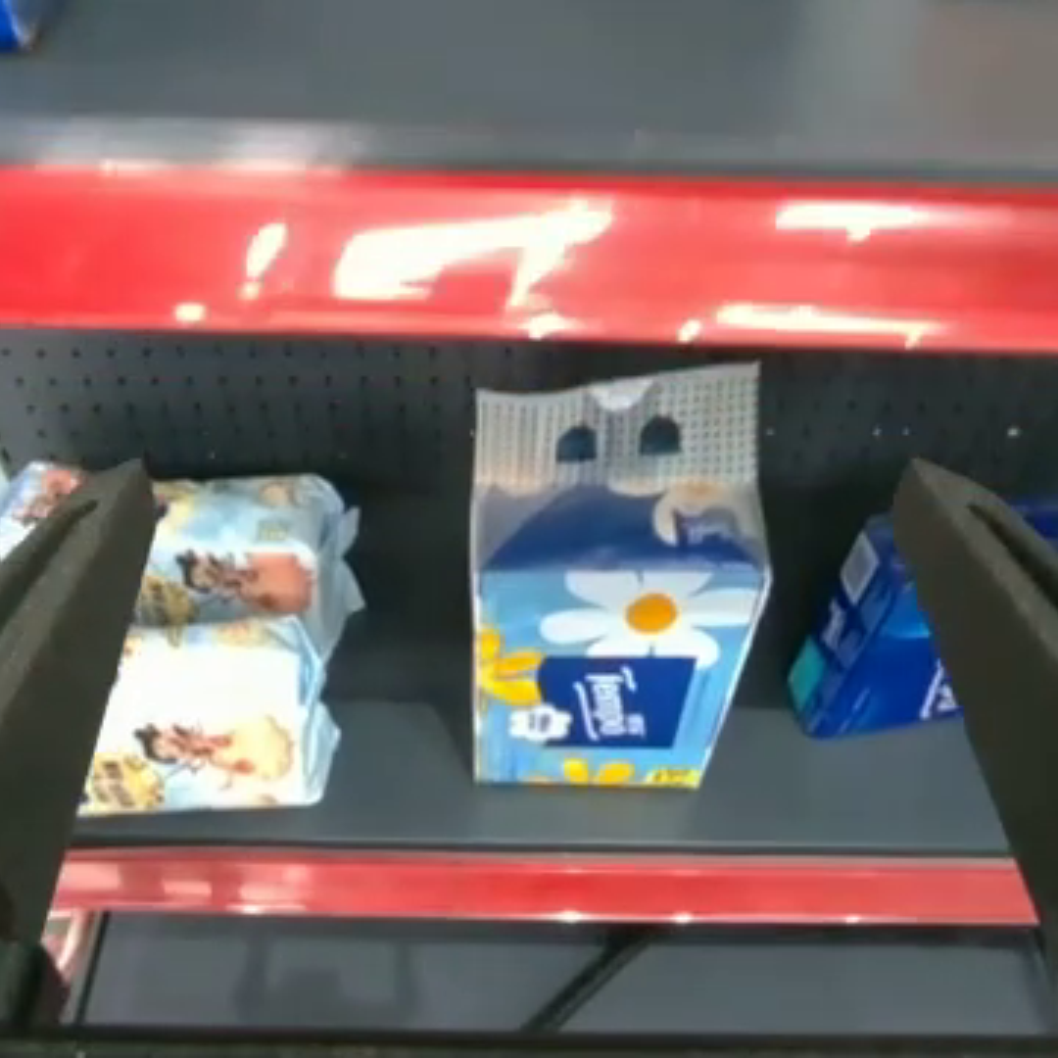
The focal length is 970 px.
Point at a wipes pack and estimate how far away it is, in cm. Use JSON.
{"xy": [213, 662], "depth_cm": 51.4}
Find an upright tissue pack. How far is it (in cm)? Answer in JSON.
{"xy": [621, 603], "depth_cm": 44.7}
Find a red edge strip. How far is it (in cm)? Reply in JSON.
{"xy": [480, 236], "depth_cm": 23.3}
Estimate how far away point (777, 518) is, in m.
0.703
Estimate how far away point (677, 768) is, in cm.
56.0
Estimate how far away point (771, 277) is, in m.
0.234
